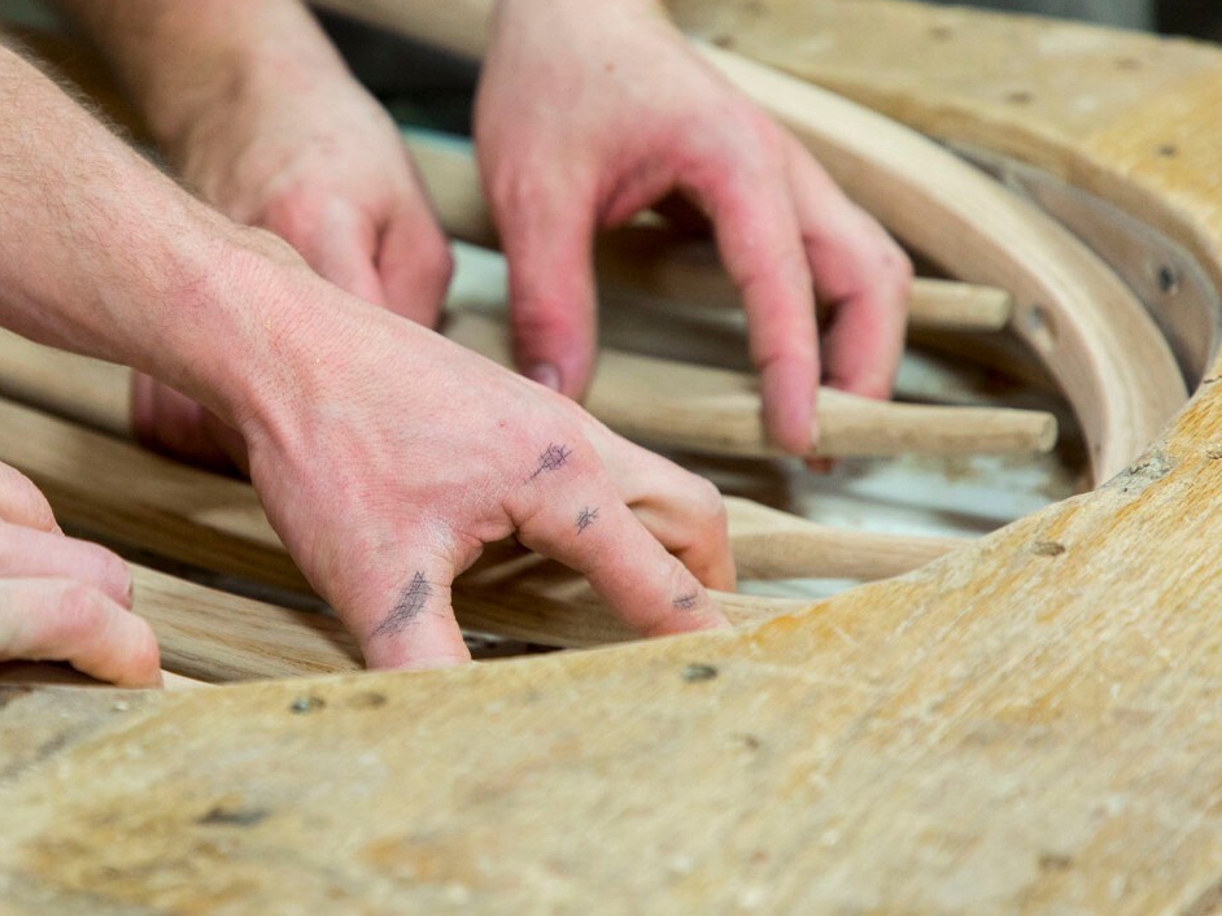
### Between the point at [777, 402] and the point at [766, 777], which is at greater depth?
Of the point at [777, 402] and the point at [766, 777], the one farther from the camera is the point at [777, 402].

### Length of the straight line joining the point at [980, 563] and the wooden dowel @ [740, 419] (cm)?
In the real scene, the point at [980, 563] and the wooden dowel @ [740, 419] are separated by 21.3cm, point to point.

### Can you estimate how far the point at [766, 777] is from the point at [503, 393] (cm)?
Straight-line distance, the point at [503, 393] to the point at [766, 777]: 16.2cm.

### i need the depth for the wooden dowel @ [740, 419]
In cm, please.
From where the picture was taken, the wooden dowel @ [740, 419] is about 84.0cm away.

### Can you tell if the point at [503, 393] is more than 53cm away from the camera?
Yes

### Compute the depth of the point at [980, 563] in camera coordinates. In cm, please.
The estimated depth of the point at [980, 563] from the camera is 63.2cm.

